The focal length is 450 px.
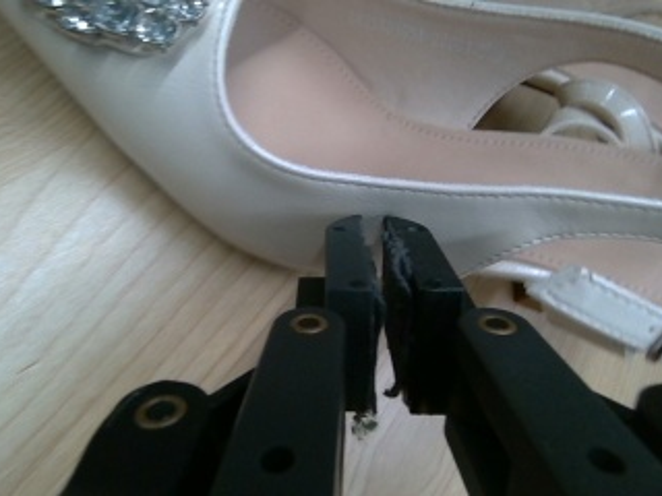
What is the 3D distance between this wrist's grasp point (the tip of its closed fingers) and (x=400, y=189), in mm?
27

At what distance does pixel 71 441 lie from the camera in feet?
0.33

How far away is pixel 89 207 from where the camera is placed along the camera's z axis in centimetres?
11.5

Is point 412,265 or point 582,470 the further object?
point 412,265

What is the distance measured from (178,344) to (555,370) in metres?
0.09

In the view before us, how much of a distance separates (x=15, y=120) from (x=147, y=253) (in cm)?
4.6

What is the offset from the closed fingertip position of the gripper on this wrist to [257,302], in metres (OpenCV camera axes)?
(-0.030, 0.014, 0.017)

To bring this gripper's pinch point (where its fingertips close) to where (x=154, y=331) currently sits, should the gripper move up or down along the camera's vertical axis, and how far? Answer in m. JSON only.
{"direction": "down", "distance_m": 0.019}

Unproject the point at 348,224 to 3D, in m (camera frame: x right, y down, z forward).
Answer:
(0.003, -0.005, 0.090)

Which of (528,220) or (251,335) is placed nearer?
(528,220)

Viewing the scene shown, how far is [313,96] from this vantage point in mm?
138

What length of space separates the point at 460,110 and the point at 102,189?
10.5 centimetres

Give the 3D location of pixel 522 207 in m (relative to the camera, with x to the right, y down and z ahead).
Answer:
(0.042, -0.009, 0.098)

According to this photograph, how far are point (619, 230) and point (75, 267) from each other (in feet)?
0.41

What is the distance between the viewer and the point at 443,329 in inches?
2.97

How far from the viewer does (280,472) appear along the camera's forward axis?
0.05 m

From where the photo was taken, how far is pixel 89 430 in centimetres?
10.3

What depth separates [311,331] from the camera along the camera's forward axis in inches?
2.65

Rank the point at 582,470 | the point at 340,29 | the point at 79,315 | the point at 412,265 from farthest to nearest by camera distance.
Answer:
the point at 340,29 → the point at 79,315 → the point at 412,265 → the point at 582,470

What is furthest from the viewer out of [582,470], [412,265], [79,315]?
[79,315]

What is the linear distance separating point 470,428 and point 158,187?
99 mm

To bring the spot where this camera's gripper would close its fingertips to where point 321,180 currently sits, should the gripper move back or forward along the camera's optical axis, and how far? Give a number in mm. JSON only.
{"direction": "back", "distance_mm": 23}

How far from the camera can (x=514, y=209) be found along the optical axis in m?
0.10

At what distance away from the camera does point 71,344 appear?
106 millimetres

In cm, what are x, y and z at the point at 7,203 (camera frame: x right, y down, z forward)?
(-7.8, -1.1, 10.7)

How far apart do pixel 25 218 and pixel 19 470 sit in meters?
0.06

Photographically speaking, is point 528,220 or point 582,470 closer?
point 582,470
